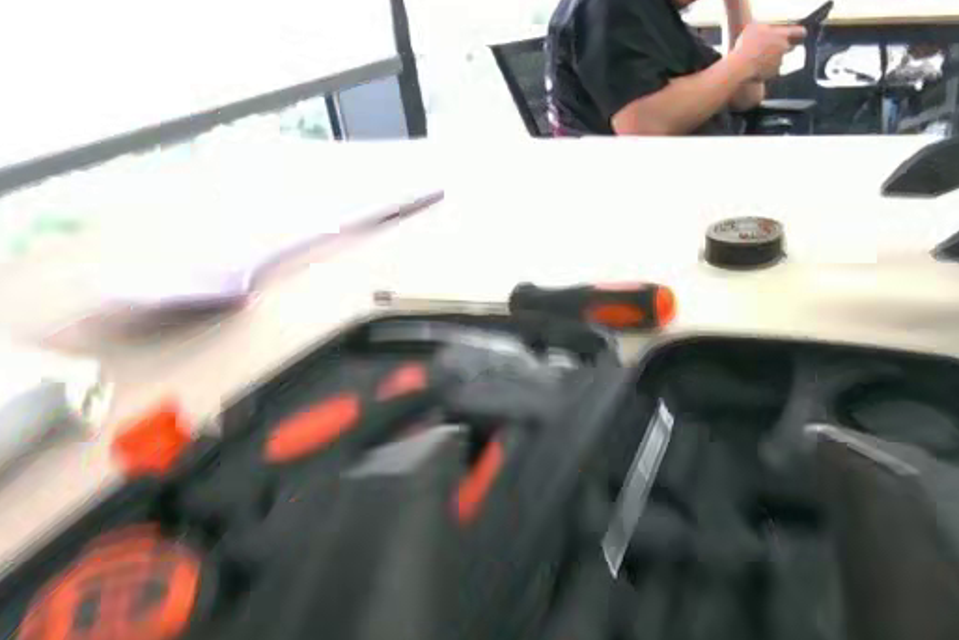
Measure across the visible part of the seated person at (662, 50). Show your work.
Actual size ≈ 37.4 cm
Edge pixels: (545, 50), (786, 50)
Size in the image = 786 - 545 = 241 px
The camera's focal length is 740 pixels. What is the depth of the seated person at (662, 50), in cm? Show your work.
Depth = focal length * actual size / size in the image = 740 * 37.4 / 241 = 114.8 cm
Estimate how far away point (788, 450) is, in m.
0.246
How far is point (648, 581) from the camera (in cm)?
20.7
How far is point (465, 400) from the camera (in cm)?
28.4
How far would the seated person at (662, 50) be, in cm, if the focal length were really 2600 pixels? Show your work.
Depth = focal length * actual size / size in the image = 2600 * 37.4 / 241 = 403.5 cm
